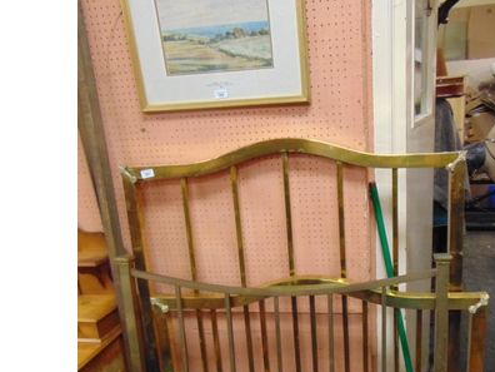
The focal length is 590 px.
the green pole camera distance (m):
2.20
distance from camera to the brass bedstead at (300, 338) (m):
2.32
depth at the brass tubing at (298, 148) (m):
2.05
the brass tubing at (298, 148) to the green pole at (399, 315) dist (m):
0.71
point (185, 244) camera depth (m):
2.28
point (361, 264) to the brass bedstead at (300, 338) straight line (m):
0.39
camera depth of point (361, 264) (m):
2.21
